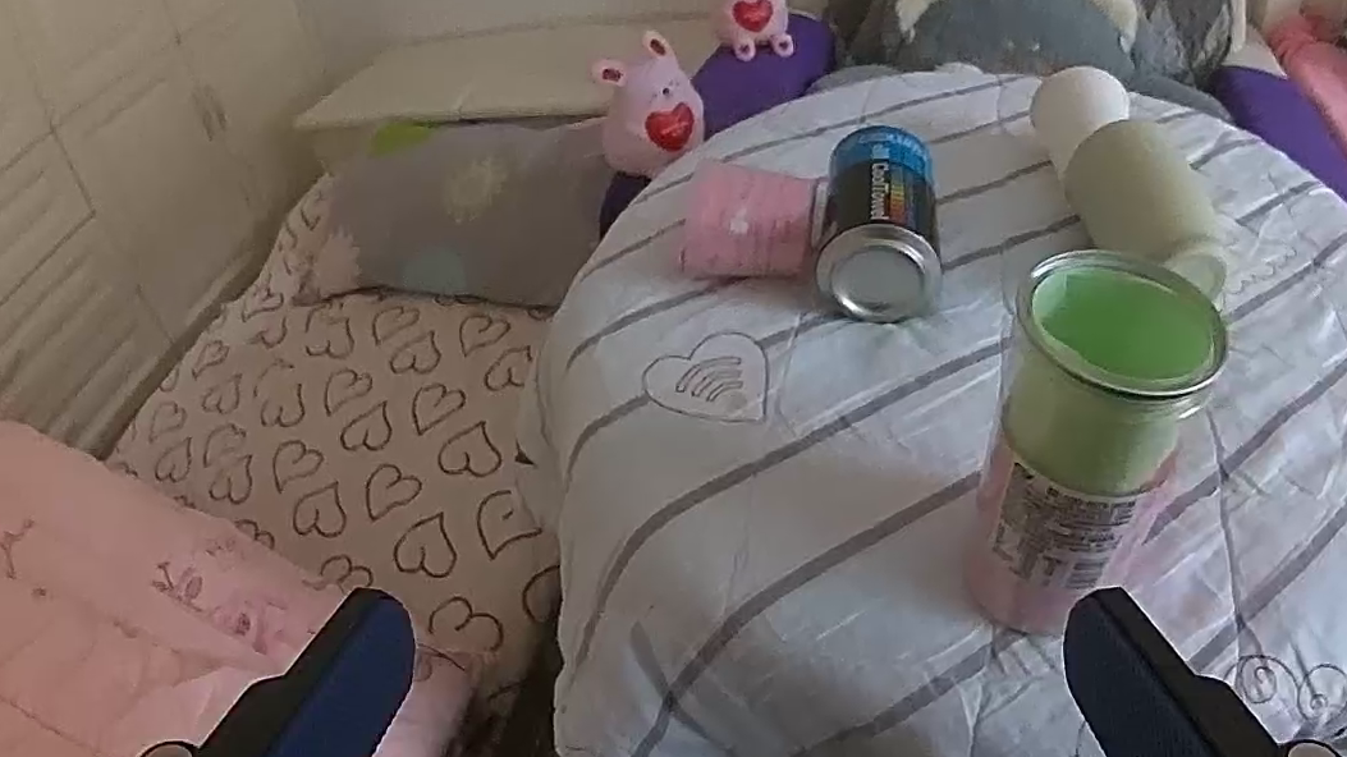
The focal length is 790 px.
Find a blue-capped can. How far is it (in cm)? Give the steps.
Location: (882, 269)
Opposite edges: (824, 223), (935, 223)
Span in the image = 935 − 824 = 111 px
True span ≈ 5.7 cm
Distance = focal length × true span ÷ span in the image = 790 × 5.7 ÷ 111 = 40.6 cm
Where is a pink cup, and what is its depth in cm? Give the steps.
Location: (747, 221)
Opposite edges: (686, 216), (813, 229)
Span in the image = √((813 − 686)² + (229 − 216)²) = 128 px
True span ≈ 6.8 cm
Distance = focal length × true span ÷ span in the image = 790 × 6.8 ÷ 128 = 42.0 cm
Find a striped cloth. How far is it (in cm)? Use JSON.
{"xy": [754, 476], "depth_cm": 34.6}
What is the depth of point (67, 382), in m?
1.245
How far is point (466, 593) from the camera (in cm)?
80.4
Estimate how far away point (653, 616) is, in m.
0.334
